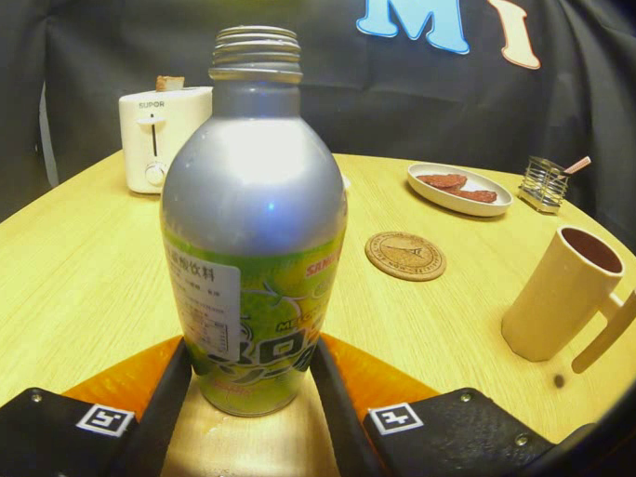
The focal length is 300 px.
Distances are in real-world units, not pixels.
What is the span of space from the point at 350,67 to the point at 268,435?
767mm

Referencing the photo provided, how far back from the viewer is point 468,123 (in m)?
0.735

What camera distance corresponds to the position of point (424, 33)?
22.95 inches

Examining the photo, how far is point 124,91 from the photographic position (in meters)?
0.540

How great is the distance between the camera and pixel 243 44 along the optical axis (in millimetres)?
68

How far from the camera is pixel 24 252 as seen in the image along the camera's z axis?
22.3 cm

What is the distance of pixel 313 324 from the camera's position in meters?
0.112

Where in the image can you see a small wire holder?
(544, 182)

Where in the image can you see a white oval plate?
(458, 190)

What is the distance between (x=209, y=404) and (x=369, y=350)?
11.8 centimetres

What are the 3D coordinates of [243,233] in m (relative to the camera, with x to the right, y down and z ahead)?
(-0.019, -0.001, 0.076)

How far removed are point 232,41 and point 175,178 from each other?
51 millimetres

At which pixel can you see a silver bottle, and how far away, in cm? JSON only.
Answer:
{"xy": [252, 218], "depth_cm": 7.6}

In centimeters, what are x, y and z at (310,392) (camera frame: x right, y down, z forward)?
(0.0, 10.9, 16.6)

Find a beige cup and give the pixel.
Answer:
(565, 292)

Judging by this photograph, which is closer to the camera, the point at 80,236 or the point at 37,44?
the point at 80,236

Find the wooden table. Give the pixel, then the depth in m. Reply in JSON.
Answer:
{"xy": [49, 292], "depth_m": 0.190}

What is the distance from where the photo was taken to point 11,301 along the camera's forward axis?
6.46 inches

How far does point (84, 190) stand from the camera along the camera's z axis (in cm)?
37.6

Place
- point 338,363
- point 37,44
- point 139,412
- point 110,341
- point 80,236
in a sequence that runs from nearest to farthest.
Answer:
1. point 139,412
2. point 338,363
3. point 110,341
4. point 80,236
5. point 37,44

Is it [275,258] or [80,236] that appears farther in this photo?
[80,236]

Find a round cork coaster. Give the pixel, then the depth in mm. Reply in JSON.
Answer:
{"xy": [404, 256], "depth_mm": 311}

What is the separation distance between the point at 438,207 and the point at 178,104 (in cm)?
39.5
